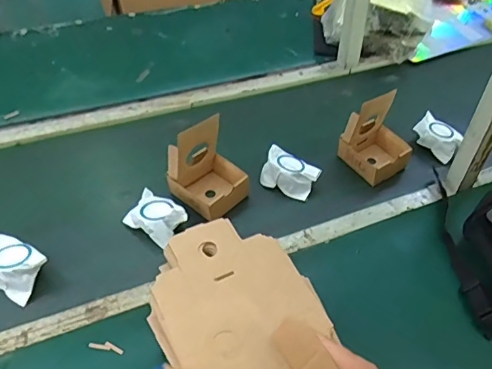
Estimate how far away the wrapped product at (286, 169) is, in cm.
88.7
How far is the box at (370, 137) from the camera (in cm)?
89.9
